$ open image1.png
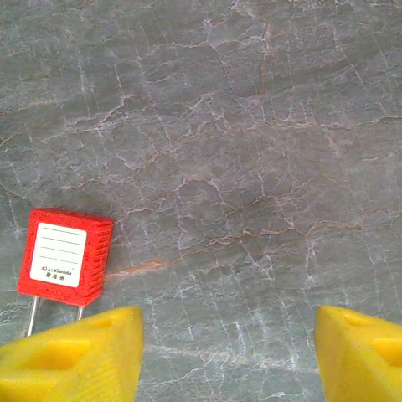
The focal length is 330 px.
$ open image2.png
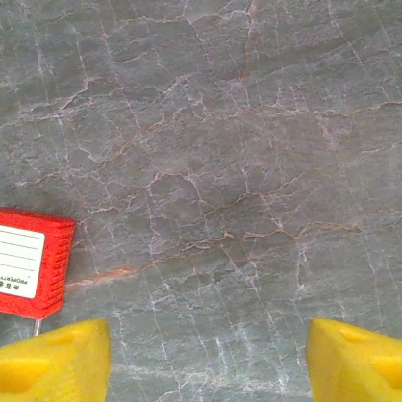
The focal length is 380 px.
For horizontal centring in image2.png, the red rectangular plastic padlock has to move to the right.
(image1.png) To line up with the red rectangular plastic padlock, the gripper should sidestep left.
